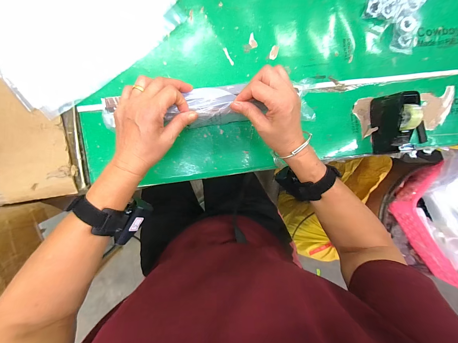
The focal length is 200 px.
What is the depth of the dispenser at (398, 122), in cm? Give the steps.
Edge pixels: (398, 92), (398, 152)
True span ~ 11.8 cm
Apparent span = 152 - 92 = 60 px
Depth = focal length * true span / apparent span = 200 * 11.8 / 60 = 39.3 cm
